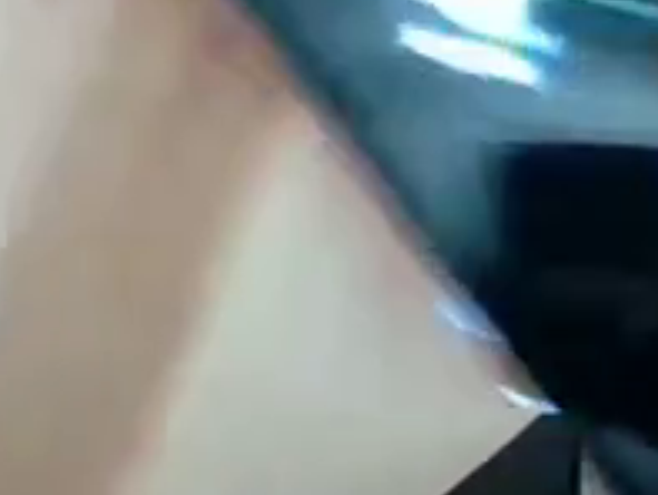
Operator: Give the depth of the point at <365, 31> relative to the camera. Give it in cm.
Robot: 11.8 centimeters
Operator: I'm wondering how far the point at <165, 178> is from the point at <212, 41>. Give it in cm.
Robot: 1.9 centimeters
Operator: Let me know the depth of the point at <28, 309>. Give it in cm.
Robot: 13.4 centimeters
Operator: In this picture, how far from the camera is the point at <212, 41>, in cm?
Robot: 14.4 centimeters
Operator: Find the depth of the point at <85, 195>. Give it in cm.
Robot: 13.8 centimeters
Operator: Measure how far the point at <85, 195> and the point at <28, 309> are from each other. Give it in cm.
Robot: 1.5 centimeters
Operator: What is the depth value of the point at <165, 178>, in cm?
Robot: 13.8 centimeters
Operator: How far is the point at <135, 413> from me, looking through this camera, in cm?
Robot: 13.1 centimeters
